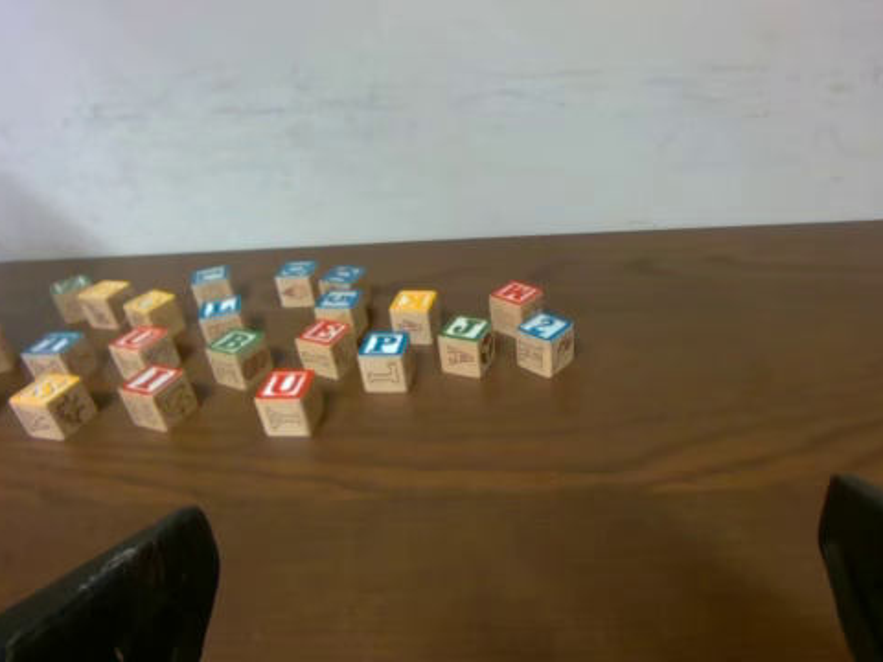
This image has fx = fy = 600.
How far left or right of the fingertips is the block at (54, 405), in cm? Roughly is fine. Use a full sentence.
Measured left/right from the fingertips, the block at (54, 405) sits 28 cm to the left.
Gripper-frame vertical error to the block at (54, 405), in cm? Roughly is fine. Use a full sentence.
The up/down offset of the block at (54, 405) from the tool axis, in the gripper frame, is 13 cm down.
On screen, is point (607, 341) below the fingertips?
No.
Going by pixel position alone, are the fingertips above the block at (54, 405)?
No.
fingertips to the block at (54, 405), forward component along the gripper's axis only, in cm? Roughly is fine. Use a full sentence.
To be level with the block at (54, 405), the gripper must still advance 25 cm.
